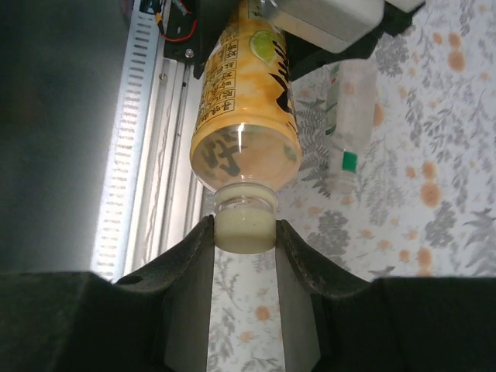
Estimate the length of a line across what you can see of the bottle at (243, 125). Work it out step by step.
Actual size ≈ 5.4 cm
Endpoints: (198, 117), (296, 136)
Size in the image = √((296 - 198)² + (136 - 117)²) = 100 px
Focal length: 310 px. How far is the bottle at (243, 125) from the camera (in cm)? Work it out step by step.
Depth = focal length · actual size / size in the image = 310 · 5.4 / 100 = 16.7 cm
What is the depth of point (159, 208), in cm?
40.9
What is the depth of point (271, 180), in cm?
16.3
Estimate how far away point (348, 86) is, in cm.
44.2
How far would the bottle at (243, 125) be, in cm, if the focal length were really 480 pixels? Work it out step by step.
Depth = focal length · actual size / size in the image = 480 · 5.4 / 100 = 25.9 cm
